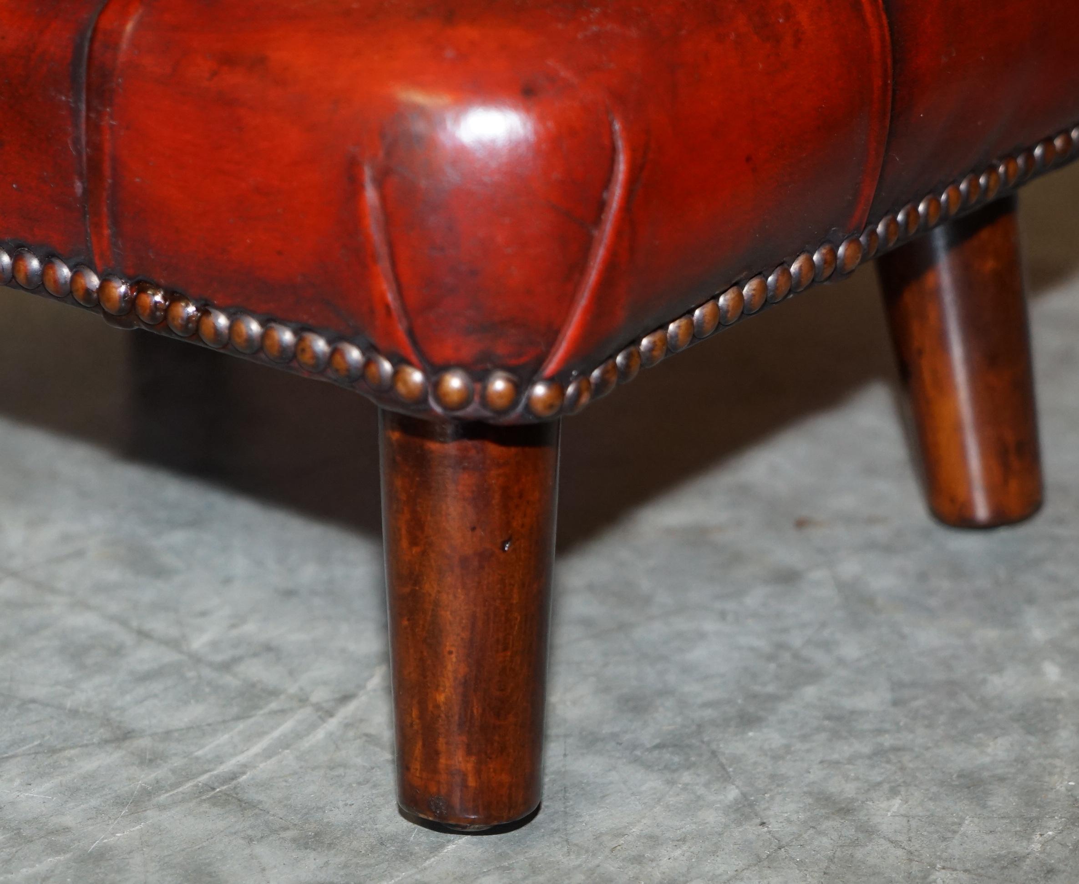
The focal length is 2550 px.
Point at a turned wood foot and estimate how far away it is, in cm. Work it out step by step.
Position in the image: (468, 612)
Edges: (468, 424), (468, 829)
Size in pixels = 829 - 424 = 405 px
Actual size ≈ 10.3 cm
Depth = focal length · actual size / size in pixels = 2550 · 10.3 / 405 = 64.9 cm
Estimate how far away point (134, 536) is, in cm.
84.5
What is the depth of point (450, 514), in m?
0.635
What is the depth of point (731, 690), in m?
0.750
